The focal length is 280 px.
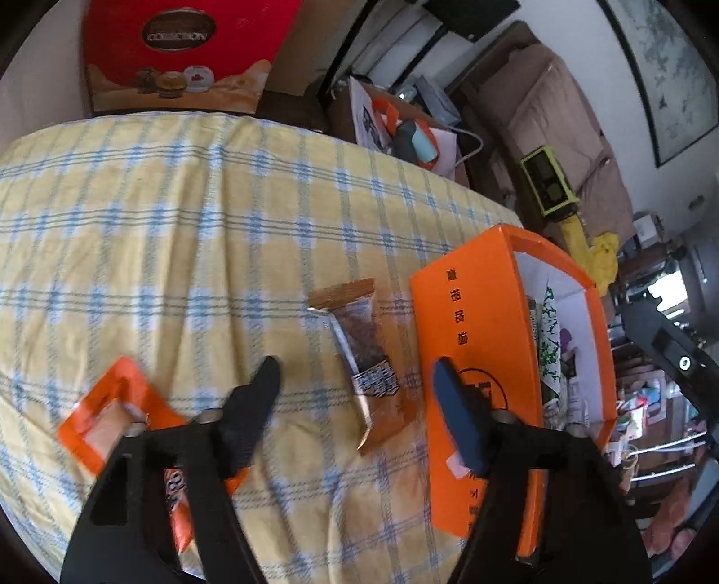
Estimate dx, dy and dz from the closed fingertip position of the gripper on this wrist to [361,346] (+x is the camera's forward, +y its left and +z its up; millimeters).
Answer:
(2, -3, 8)

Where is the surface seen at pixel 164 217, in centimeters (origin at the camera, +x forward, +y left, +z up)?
(11.7, 10.1, 3.8)

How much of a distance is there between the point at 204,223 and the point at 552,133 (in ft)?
3.10

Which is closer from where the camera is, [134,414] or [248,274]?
[134,414]

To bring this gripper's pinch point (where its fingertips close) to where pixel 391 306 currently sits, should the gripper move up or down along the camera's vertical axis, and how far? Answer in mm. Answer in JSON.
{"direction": "up", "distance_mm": 25}

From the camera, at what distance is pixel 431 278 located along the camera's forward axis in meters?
0.16

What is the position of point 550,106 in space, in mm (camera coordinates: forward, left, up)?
(542, -578, 550)

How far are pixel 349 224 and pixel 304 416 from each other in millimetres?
118

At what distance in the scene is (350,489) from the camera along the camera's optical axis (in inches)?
4.67

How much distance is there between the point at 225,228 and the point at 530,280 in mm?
237

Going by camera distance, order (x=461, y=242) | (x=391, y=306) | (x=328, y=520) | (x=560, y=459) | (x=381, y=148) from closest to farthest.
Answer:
(x=560, y=459)
(x=328, y=520)
(x=391, y=306)
(x=461, y=242)
(x=381, y=148)

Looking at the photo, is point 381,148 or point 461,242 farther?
point 381,148

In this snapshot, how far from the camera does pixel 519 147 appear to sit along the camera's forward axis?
618 mm

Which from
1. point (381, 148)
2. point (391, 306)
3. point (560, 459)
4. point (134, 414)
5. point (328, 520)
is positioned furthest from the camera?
point (381, 148)

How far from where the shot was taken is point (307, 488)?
11.0 cm

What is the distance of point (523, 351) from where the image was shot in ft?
0.34

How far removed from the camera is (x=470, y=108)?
665 mm

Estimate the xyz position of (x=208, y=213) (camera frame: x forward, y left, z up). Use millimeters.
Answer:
(130, 80, 41)

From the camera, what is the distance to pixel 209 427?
66 mm

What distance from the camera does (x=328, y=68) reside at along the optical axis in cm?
59.3

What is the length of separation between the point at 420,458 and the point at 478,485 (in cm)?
4.4

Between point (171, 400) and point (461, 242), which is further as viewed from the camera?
point (461, 242)

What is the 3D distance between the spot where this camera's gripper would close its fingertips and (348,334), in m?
0.01

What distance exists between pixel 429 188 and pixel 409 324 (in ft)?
0.44

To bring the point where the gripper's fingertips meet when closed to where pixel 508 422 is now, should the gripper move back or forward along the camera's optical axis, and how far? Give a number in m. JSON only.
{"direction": "back", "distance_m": 0.059}

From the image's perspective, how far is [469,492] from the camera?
110 millimetres

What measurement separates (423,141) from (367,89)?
17.2cm
